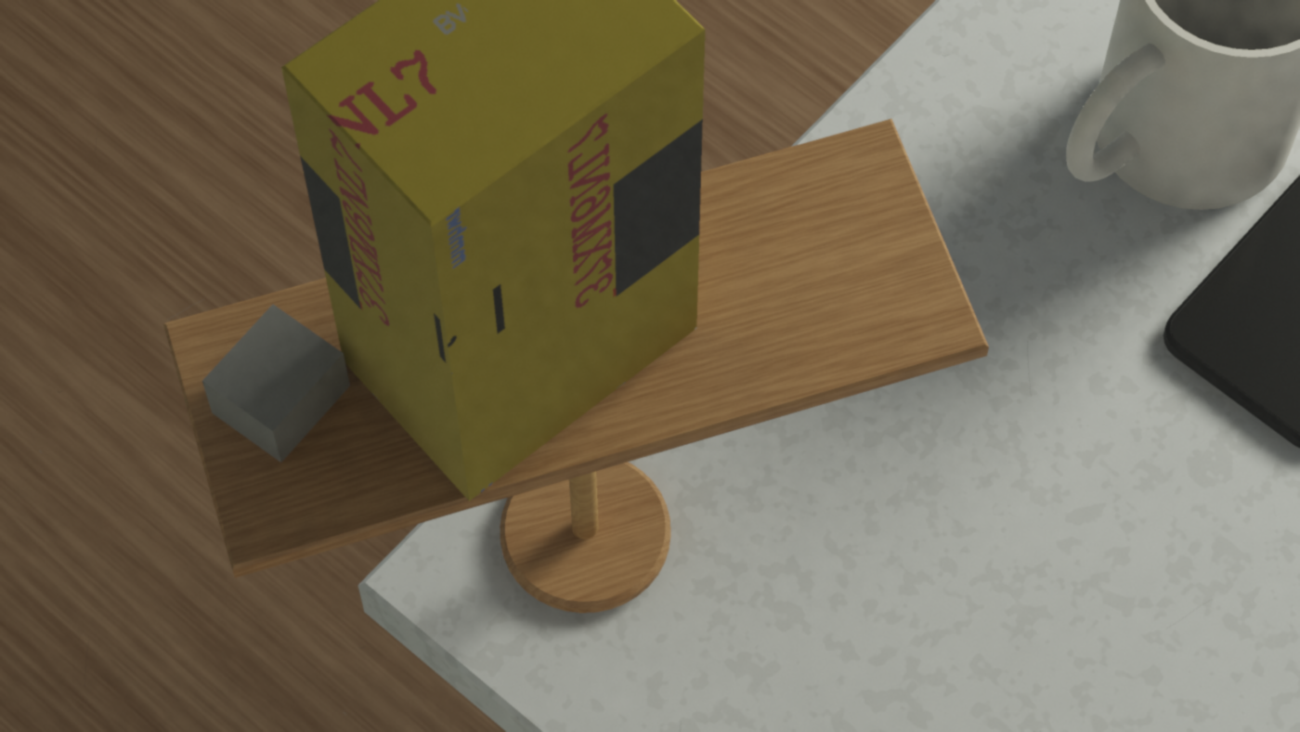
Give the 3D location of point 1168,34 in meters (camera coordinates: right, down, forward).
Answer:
(0.186, -0.119, 1.041)

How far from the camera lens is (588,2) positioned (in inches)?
30.43

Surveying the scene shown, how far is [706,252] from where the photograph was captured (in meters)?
0.936

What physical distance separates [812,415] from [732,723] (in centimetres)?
12.6

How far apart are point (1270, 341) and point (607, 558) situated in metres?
0.264

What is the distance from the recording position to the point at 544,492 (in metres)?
1.066

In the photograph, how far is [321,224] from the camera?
2.732 ft

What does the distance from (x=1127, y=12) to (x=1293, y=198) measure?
0.113 meters

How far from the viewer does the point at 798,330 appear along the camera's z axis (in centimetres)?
92.4

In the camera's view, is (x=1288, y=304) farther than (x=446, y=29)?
Yes

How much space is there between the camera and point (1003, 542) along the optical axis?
1.066 m

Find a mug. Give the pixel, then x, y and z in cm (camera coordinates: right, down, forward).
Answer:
(1193, 100), at (19.9, -9.7, 106.3)

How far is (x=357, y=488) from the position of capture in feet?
2.950

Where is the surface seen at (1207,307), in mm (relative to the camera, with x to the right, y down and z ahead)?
(211, -22, 1100)

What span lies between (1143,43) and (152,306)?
114.3 cm

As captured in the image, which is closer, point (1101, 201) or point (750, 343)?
point (750, 343)

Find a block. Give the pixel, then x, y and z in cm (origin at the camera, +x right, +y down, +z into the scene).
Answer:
(277, 383), at (-11.4, 0.5, 89.0)

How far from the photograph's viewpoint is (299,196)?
6.915ft

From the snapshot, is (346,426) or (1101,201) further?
(1101,201)
